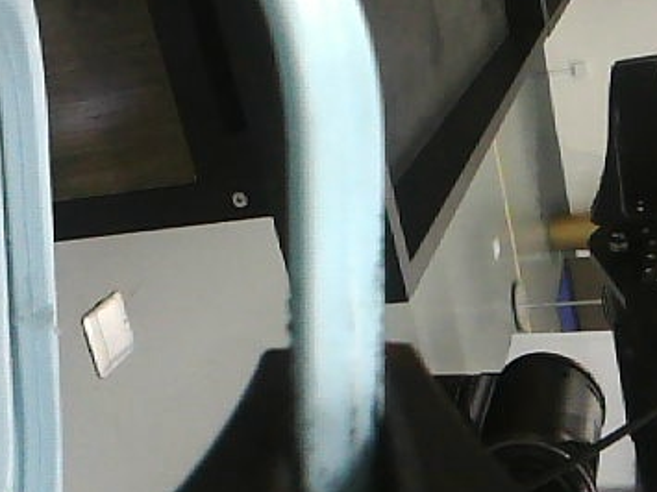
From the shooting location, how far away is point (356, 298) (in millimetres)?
96

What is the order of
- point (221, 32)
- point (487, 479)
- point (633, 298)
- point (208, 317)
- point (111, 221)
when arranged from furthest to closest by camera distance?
point (208, 317)
point (111, 221)
point (221, 32)
point (633, 298)
point (487, 479)

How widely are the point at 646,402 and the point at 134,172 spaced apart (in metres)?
0.550

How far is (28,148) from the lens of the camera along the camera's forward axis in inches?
11.22

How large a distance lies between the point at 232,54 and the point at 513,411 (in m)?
0.378

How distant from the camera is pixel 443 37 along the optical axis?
1.275m

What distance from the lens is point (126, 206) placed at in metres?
0.862

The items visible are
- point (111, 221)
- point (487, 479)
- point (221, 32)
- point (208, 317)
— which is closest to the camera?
point (487, 479)

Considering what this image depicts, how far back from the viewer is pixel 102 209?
2.870 feet

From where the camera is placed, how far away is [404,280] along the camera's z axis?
708 mm

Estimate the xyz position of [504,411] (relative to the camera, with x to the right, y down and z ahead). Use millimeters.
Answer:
(101, 95, 533)

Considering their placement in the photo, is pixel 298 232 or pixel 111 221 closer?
pixel 298 232

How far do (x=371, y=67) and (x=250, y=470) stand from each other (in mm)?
43

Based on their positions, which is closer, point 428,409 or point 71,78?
point 428,409

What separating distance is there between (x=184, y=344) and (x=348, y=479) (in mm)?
1956

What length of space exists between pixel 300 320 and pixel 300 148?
1.8 centimetres

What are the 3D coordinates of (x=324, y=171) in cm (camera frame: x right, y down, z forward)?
(0.0, -0.8, 9.2)

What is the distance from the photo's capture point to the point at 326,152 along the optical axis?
92mm

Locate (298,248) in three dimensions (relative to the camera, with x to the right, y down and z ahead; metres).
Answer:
(-0.003, 0.000, 0.094)

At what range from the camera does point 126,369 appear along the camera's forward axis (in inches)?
70.26

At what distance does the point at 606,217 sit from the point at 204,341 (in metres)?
1.754

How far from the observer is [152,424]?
1.890 meters

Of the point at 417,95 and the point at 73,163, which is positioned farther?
the point at 417,95
